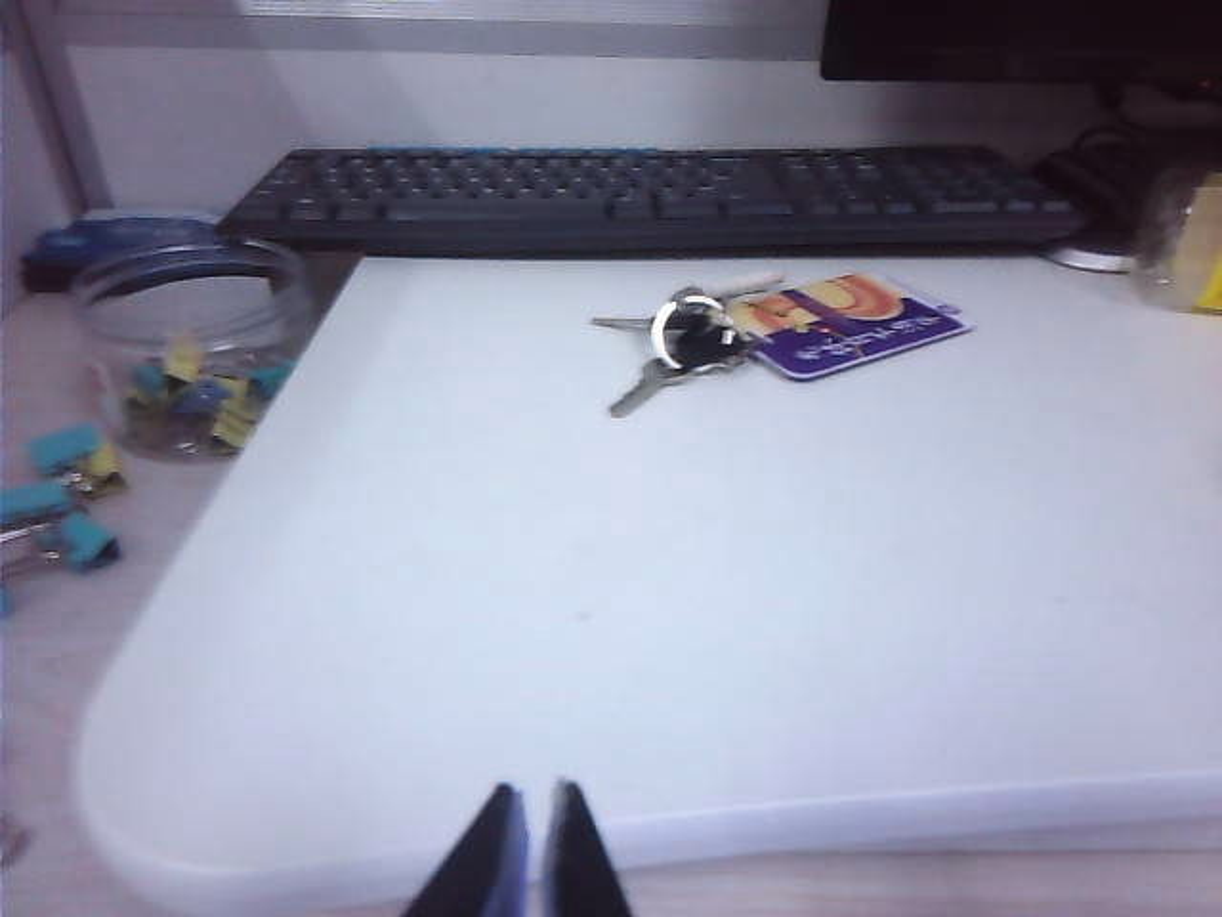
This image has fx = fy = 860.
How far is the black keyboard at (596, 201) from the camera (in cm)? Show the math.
Actual size ≈ 42.9 cm
Edge pixels: (239, 203), (1066, 200)
Apparent size = √((1066 - 239)² + (203 - 200)²) = 827 px
Distance from the camera = focal length × actual size / apparent size = 860 × 42.9 / 827 = 44.6 cm
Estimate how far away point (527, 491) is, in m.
0.29
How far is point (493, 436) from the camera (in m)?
0.32
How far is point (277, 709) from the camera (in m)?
0.21
